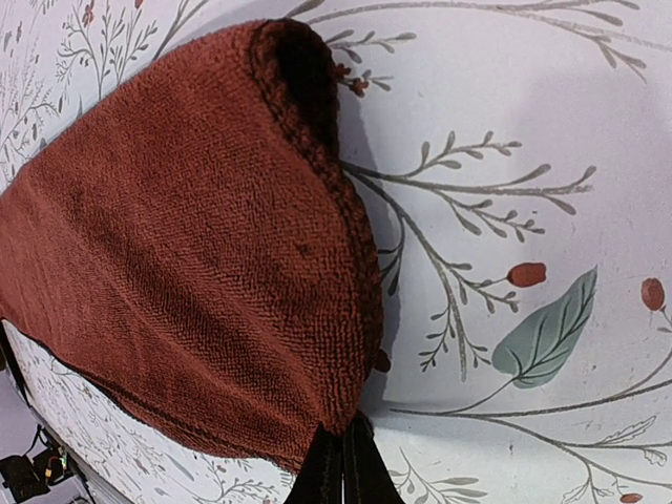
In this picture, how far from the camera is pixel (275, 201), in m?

It's 0.086 meters away.

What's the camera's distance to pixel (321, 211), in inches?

It's about 3.2 inches away.

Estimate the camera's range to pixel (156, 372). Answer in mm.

The camera is 135 millimeters from pixel (156, 372).

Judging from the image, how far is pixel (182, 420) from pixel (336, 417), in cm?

Somewhere around 8.5 centimeters.

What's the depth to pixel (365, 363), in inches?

About 3.4 inches.

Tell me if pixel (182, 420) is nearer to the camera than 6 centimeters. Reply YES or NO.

NO.

